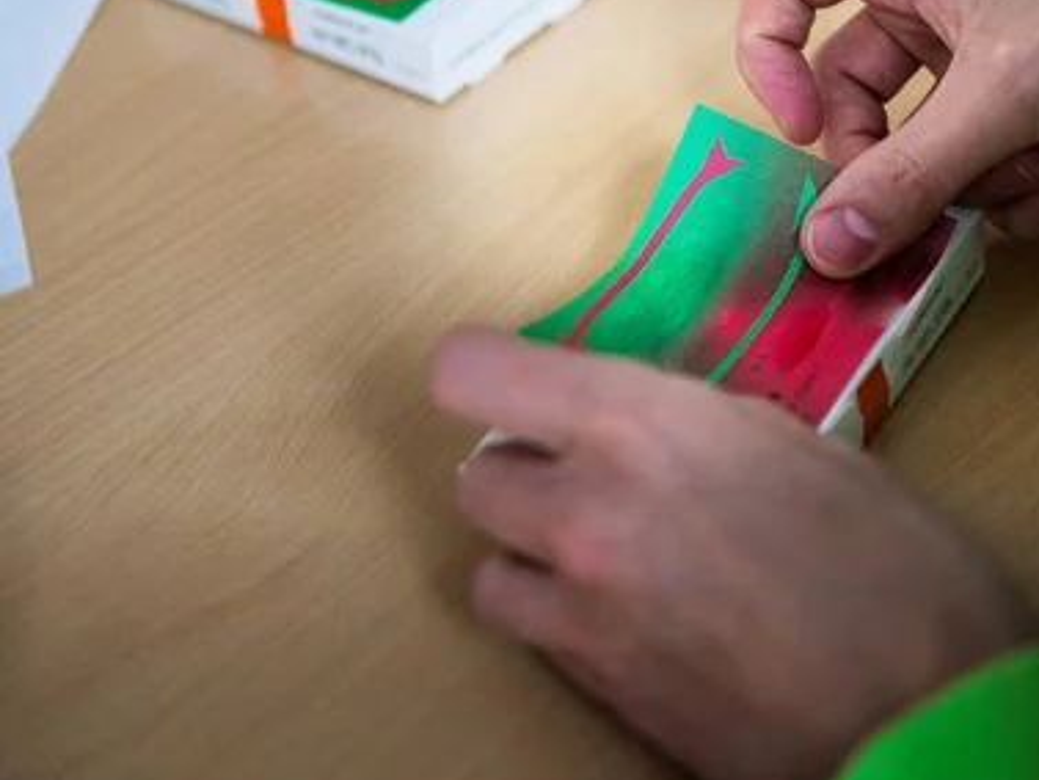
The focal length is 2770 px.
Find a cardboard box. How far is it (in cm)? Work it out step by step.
Location: (764, 288)
Endpoints: (615, 260), (952, 321)
Span in the image = √((952 − 615)² + (321 − 260)²) = 342 px
True span ≈ 8.0 cm
Depth = focal length × true span / span in the image = 2770 × 8.0 / 342 = 64.8 cm
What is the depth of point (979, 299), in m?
0.666
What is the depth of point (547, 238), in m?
0.688
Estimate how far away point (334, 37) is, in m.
0.745
